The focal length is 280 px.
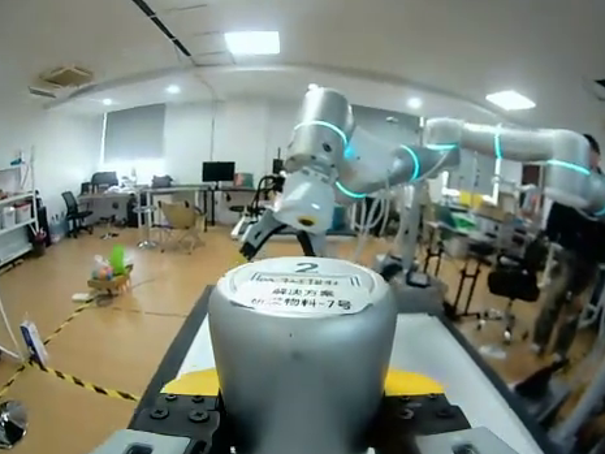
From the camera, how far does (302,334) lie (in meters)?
0.06

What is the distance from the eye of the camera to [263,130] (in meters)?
4.84

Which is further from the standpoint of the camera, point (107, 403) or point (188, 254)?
point (188, 254)

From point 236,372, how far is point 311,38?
3.37 meters

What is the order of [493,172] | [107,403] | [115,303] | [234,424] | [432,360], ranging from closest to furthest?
[234,424] → [432,360] → [107,403] → [115,303] → [493,172]

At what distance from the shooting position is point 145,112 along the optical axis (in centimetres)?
440.2

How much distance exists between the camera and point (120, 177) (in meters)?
4.56

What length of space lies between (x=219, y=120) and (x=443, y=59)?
3.85 meters

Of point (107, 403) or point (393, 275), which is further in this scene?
point (393, 275)

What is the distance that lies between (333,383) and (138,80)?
4.65 m

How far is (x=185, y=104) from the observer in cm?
454.4

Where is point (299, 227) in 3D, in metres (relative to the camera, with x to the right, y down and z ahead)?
(-0.004, 0.000, 0.421)

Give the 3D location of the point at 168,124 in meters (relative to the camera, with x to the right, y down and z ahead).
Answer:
(-2.541, -2.010, 4.570)

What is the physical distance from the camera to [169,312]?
6.492ft

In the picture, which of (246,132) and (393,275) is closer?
(393,275)

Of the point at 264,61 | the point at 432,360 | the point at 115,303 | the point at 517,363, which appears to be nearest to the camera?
the point at 432,360

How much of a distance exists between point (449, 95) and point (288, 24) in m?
2.92

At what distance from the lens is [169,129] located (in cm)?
459.5

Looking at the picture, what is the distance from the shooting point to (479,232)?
2134mm

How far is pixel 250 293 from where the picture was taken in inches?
2.71

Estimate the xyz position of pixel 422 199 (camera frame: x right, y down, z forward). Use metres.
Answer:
(1.026, -0.250, 2.213)

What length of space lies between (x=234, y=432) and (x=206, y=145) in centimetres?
528.1

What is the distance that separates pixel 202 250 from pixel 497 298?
3787mm
